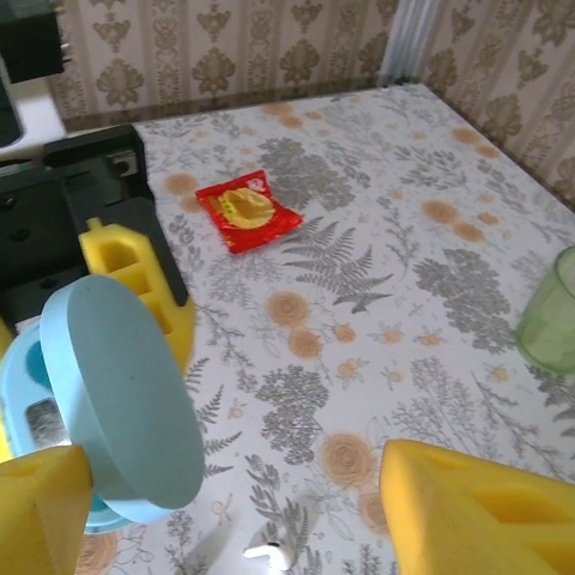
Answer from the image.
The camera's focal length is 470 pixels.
The hinged lid and the red snack packet differ in distance from the gripper's fingertips, and the farther object is the red snack packet.
To avoid the green cup, the gripper should sidestep left.
Pushing the green cup to the hinged lid moves it, in depth from the camera, closer
In this shot, the vertical image direction of the green cup with respect to the red snack packet is down.
